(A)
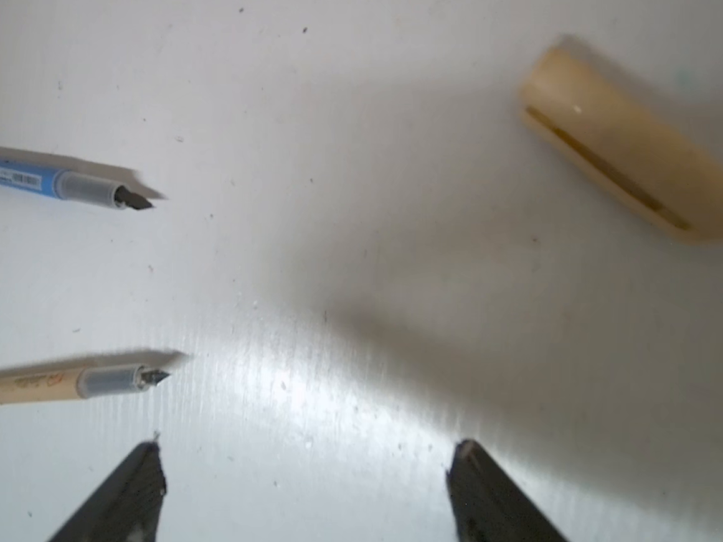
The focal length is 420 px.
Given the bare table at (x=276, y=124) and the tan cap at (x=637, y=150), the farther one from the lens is the bare table.
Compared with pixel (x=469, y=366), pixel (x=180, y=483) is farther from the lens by 3.2 centimeters.
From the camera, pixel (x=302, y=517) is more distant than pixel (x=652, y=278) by 3.4 centimeters.
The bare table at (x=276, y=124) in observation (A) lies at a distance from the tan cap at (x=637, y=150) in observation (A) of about 9.7 centimeters.
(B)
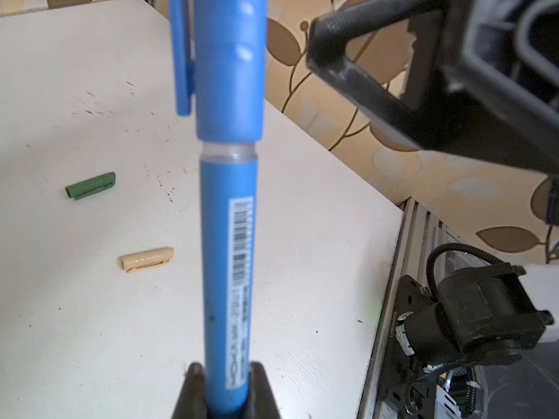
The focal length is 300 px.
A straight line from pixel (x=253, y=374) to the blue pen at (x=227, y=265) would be 4.1 centimeters long.
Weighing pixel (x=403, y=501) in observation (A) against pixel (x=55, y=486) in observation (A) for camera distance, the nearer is pixel (x=403, y=501) in observation (A).
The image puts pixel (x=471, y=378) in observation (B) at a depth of 46.7 centimeters.
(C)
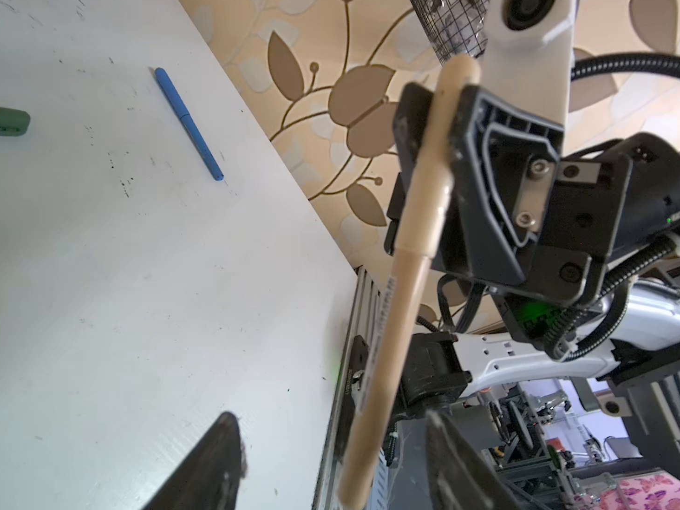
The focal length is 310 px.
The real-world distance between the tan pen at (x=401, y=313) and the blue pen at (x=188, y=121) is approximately 38.2 centimeters.
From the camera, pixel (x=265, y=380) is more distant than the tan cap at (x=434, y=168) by 22.4 centimeters.
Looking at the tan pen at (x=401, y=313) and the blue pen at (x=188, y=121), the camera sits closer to the tan pen.
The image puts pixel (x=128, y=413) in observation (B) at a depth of 24.1 centimeters.
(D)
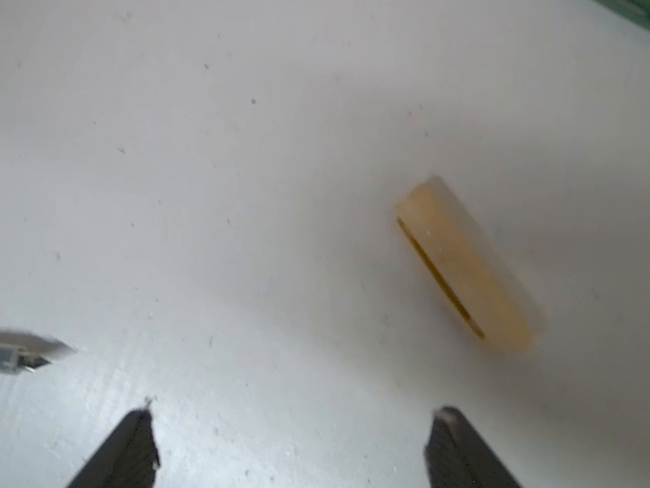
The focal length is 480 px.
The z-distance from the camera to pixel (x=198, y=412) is 18.3 centimeters.
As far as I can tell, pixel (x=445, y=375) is 17.4 centimeters from the camera.
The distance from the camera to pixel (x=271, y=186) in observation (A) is 13.5 centimeters.
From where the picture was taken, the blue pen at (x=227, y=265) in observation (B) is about 6.0 centimeters away.
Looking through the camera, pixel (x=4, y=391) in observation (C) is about 15.9 centimeters away.
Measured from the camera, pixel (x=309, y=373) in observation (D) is 17.9 centimeters away.
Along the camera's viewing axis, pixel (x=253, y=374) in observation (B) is 8.5 centimeters out.
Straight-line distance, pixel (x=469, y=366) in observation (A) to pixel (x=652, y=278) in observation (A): 5.0 centimeters.
